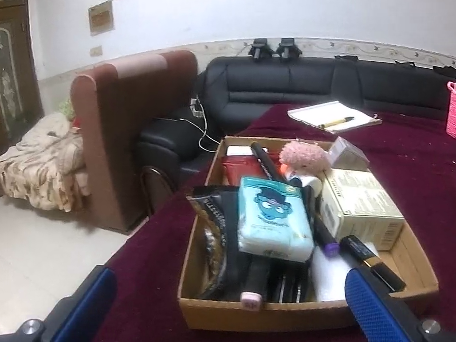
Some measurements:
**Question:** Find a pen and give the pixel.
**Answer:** (337,122)

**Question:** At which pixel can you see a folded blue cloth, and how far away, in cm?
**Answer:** Not in this picture

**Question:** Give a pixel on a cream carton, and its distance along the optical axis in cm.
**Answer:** (360,205), 25 centimeters

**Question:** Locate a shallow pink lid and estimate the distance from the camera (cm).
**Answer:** No shallow pink lid in this image

